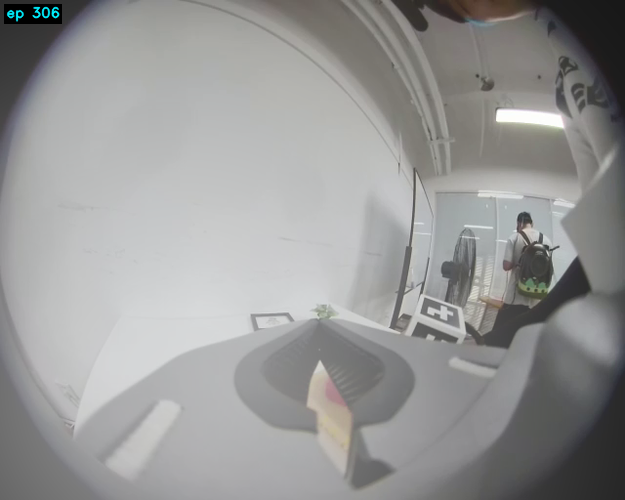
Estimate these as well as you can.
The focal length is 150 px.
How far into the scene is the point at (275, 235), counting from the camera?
55.8 centimetres

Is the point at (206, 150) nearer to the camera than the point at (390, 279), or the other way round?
the point at (206, 150)

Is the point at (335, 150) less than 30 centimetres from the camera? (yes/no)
no

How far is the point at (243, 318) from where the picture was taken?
45.9 centimetres

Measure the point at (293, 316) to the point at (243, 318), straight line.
19.1 centimetres

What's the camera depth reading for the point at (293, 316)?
55.1 centimetres

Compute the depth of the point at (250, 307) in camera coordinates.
50.9 centimetres

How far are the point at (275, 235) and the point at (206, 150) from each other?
38.2 centimetres

